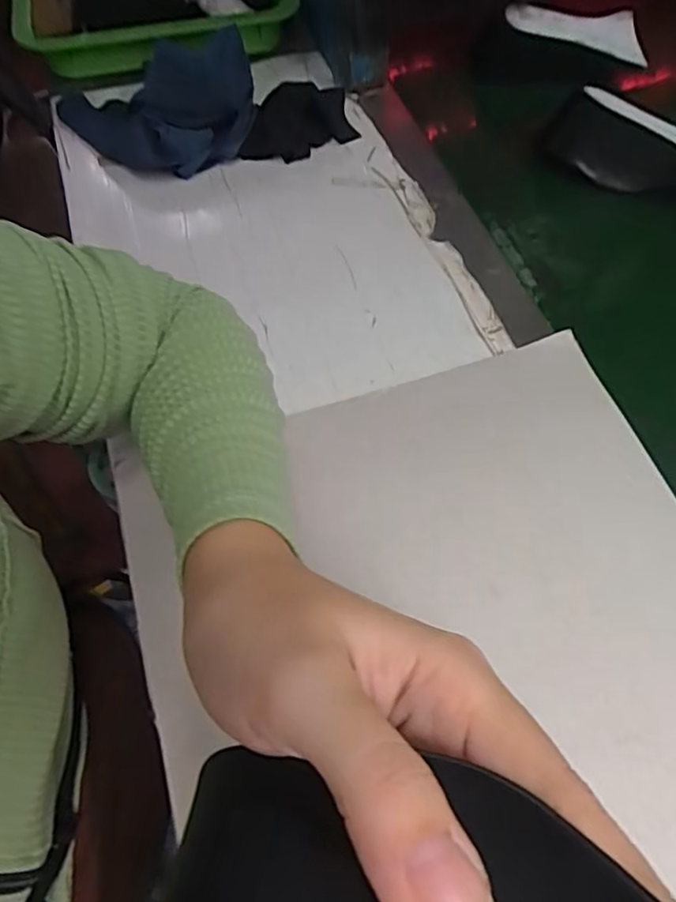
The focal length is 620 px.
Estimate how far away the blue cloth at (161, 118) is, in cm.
51.1
